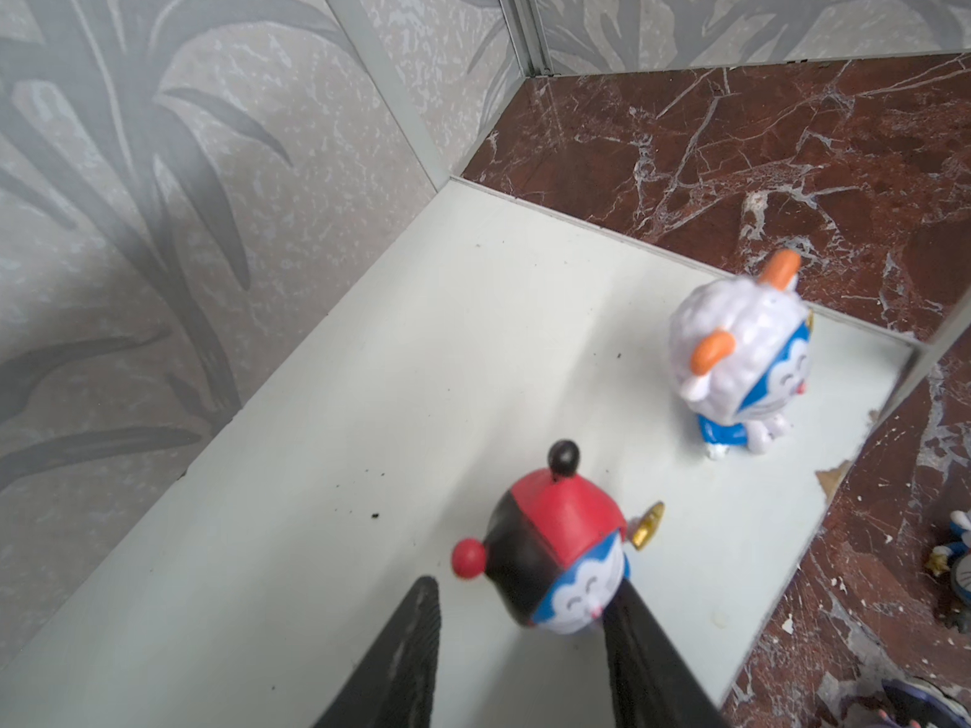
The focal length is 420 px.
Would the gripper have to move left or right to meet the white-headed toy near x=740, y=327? right
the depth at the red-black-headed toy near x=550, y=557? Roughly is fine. 75 millimetres
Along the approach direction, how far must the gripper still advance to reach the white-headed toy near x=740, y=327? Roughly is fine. 13 millimetres
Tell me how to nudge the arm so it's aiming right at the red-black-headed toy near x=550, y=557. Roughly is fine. right by 6 millimetres / up by 24 millimetres
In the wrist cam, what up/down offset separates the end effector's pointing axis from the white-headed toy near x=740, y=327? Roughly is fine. up by 57 millimetres
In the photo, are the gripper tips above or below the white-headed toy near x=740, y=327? below
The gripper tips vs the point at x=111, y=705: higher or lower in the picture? higher
